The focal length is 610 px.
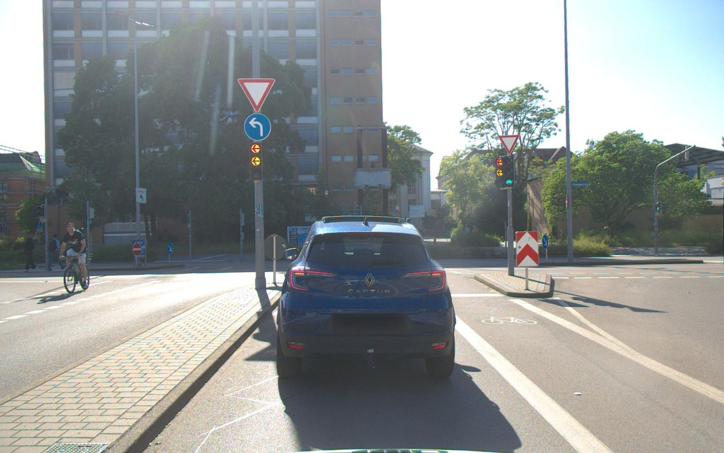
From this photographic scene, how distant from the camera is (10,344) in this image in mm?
8286

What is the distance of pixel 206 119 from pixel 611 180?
105 ft

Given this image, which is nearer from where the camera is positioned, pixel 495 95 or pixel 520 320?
pixel 520 320

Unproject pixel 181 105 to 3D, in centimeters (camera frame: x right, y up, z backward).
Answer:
(-1504, 898, -4918)

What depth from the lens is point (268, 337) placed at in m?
8.36

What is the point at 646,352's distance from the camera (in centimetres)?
747

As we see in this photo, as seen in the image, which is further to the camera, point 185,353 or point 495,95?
point 495,95

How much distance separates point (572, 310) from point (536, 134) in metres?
57.8

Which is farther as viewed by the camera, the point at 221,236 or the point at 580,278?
the point at 221,236

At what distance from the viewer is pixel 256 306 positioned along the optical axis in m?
10.7

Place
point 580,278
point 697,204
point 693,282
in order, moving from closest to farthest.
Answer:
point 693,282 → point 580,278 → point 697,204

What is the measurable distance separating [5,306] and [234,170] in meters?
40.3

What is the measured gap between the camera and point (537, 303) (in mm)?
12058

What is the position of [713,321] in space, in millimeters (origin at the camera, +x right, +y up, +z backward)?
(5608, -1529, -9887)

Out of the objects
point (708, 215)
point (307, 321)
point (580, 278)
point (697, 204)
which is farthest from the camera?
point (708, 215)

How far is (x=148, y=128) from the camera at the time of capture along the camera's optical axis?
50652 millimetres

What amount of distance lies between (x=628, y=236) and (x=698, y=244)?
464 cm

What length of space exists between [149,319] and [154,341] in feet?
9.31

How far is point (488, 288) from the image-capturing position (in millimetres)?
14792

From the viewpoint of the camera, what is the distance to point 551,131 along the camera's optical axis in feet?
228

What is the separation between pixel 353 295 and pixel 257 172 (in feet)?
159

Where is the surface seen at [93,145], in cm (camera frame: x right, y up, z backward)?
(-2252, 601, -4998)

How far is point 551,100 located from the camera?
68.4 metres
